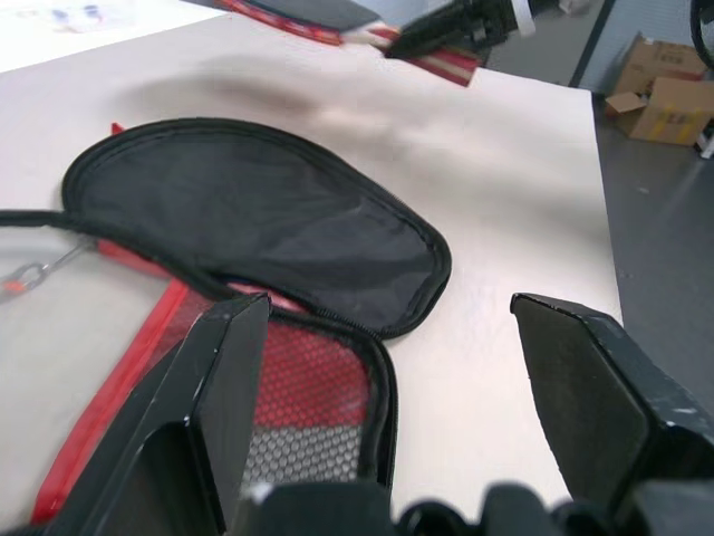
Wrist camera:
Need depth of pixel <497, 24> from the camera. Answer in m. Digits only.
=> 0.325
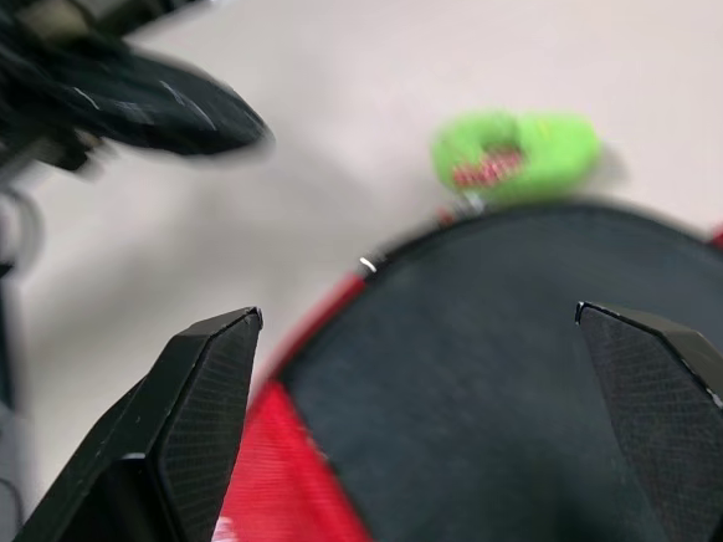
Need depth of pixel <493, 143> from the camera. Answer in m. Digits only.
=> 0.246
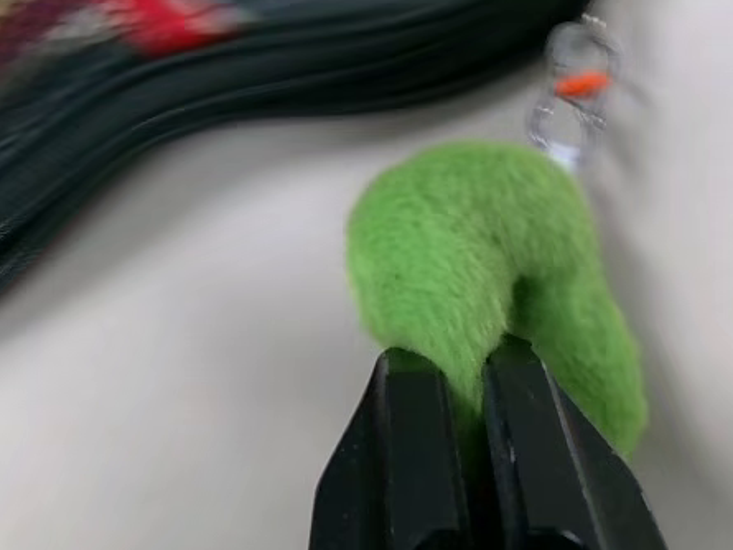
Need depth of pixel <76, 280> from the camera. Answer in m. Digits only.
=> 0.131
